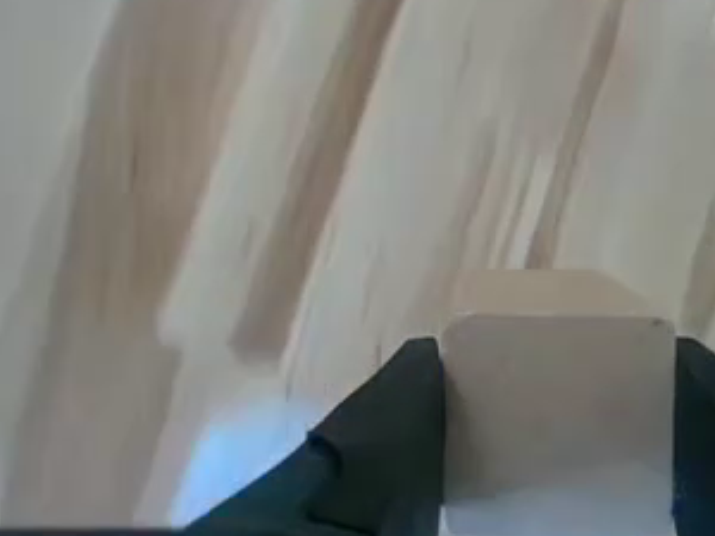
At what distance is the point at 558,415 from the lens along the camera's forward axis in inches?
3.73

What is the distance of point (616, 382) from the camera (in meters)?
0.093

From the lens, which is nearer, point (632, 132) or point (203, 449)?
point (203, 449)

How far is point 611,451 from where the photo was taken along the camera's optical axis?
9.4 cm

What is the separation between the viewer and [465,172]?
0.307 m

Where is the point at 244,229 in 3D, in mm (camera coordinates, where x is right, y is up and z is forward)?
(-38, 13, 278)

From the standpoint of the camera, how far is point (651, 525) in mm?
95

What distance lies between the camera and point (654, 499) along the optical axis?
94mm

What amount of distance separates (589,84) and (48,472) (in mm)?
253

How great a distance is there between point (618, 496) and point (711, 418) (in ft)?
0.072

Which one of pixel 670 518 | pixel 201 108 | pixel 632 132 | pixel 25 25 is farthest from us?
pixel 632 132

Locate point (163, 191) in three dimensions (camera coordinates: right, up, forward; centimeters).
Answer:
(-6.2, 2.5, 26.7)

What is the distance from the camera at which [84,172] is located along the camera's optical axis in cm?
25.8

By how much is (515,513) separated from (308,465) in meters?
0.039

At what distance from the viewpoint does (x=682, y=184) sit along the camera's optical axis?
0.350 m

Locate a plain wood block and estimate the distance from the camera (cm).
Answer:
(546,406), 9.5 cm

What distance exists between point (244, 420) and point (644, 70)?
22.8cm

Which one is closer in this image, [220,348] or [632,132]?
[220,348]
